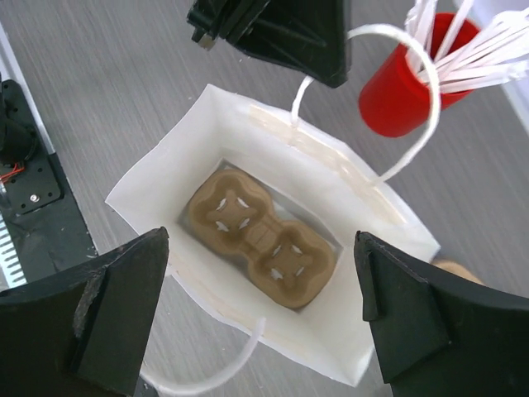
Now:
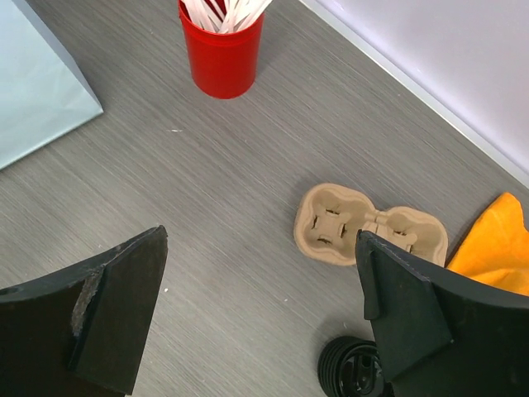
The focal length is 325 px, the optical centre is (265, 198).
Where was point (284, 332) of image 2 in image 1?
hidden
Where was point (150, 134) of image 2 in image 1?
hidden
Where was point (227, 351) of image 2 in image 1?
[291, 369]
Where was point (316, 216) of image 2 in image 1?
hidden
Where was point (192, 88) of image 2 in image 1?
[354, 111]
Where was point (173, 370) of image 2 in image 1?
[238, 364]
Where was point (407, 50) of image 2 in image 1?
out of view
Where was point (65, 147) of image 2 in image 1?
hidden
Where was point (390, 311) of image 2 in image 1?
on the gripper
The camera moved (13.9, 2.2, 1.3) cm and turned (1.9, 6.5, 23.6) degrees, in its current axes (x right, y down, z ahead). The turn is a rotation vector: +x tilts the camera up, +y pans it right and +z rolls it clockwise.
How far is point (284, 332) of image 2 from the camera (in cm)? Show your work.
Match in image 1: hidden, so can't triangulate
Depth ≈ 46.7 cm
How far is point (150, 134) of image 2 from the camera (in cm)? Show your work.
Match in image 1: hidden, so can't triangulate
Depth ≈ 50.0 cm
